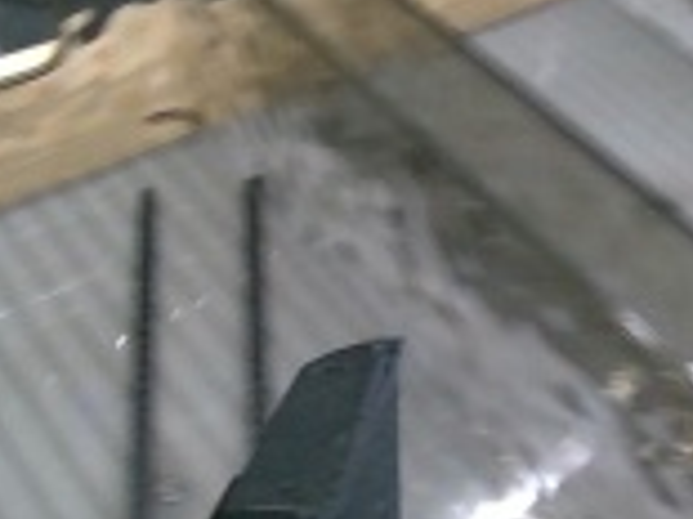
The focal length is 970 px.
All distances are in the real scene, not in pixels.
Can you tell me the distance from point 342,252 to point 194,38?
0.273ft

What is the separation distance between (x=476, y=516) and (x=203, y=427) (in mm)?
74

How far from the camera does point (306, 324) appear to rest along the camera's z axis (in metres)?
0.279

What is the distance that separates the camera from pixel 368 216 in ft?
0.862

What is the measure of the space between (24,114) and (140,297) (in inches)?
2.63

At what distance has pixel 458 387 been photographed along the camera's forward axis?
10.14 inches

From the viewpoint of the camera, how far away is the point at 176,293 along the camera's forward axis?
0.287 meters

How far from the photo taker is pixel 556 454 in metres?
0.229

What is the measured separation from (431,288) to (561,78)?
0.153m

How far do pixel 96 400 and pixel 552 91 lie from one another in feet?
0.653

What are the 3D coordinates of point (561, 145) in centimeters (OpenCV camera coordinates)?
(5.1, -2.7, 23.0)

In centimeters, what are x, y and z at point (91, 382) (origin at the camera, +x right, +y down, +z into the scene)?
(-6.6, 3.3, 26.7)

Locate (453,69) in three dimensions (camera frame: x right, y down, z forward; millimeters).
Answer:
(28, -48, 253)

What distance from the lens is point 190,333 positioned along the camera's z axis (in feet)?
0.910

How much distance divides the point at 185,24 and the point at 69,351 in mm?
107

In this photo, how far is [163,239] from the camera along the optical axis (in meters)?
0.302

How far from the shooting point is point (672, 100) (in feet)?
1.176

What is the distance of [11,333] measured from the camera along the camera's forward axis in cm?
27.8
